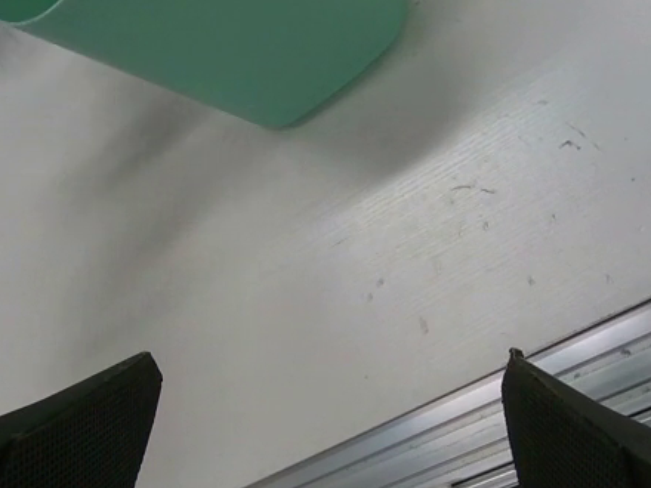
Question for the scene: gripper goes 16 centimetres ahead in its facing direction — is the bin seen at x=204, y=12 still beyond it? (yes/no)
Yes.
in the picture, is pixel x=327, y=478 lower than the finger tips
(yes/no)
Yes.
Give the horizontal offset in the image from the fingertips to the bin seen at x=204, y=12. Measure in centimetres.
About 8.0 centimetres to the left, I think.
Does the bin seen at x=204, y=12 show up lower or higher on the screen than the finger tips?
In the photo, the bin seen at x=204, y=12 appears higher than the finger tips.
